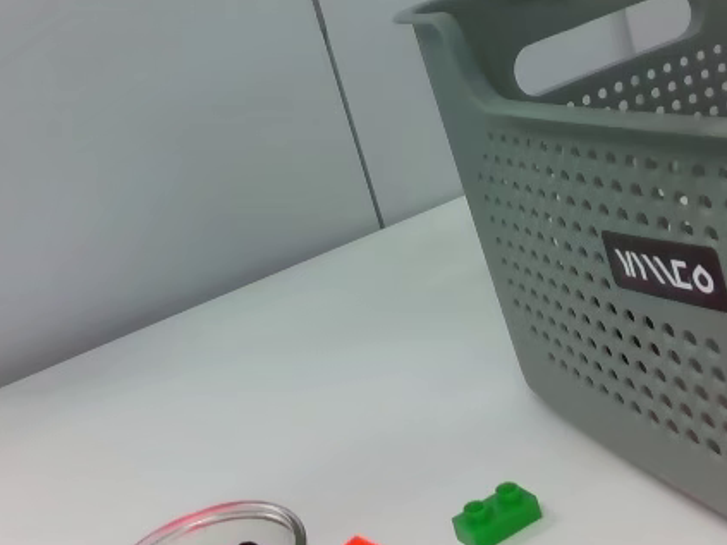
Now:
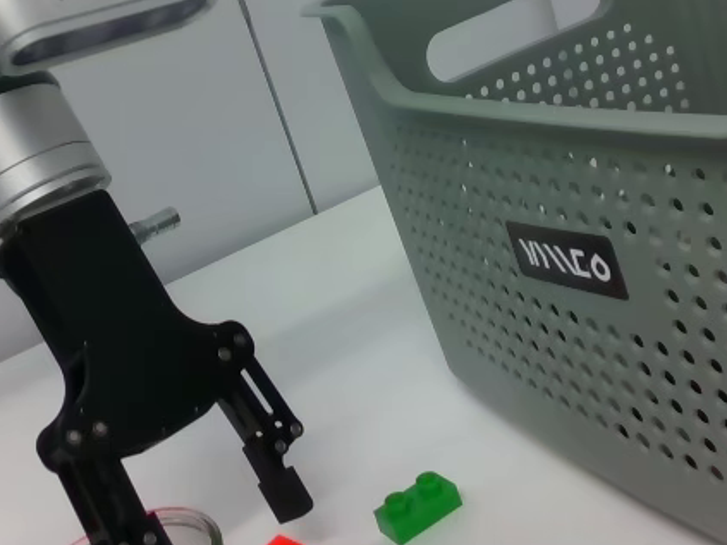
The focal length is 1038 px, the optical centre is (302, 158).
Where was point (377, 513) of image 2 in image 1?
[455, 520]
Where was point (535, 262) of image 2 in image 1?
[631, 273]
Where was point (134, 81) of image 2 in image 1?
[212, 88]
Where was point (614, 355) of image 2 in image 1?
[712, 369]
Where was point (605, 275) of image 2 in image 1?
[708, 287]
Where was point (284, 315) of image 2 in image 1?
[354, 324]
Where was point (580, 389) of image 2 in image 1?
[671, 404]
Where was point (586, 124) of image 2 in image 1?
[697, 132]
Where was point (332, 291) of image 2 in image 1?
[403, 303]
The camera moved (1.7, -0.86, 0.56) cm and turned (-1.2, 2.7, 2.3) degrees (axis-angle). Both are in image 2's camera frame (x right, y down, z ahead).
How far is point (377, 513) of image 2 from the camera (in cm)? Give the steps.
Match in image 1: (455, 520)
Lens distortion: small
With the camera's turn undone = (455, 520) rotated by (1.2, -2.7, -2.3) degrees = (418, 488)
Parallax in x = 418 - 377 = 41 px
Pixels from centre = 418 - 302 = 116 px
Depth = (focal length * move right - pixels from centre * move ahead) / parallax = (1038 * 1.7 - 116 * 0.56) / 41 = (1764.6 - 64.96) / 41 = 1699.64 / 41 = 41.5 cm
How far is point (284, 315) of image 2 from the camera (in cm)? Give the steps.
Match in image 1: (354, 324)
Lens distortion: small
With the camera's turn undone = (354, 324) rotated by (1.2, -2.7, -2.3) degrees = (311, 300)
Parallax in x = 311 - 284 = 27 px
Pixels from centre = 311 - 302 = 9 px
Depth = (focal length * move right - pixels from centre * move ahead) / parallax = (1038 * 1.7 - 9 * 0.56) / 27 = (1764.6 - 5.04) / 27 = 1759.56 / 27 = 65.2 cm
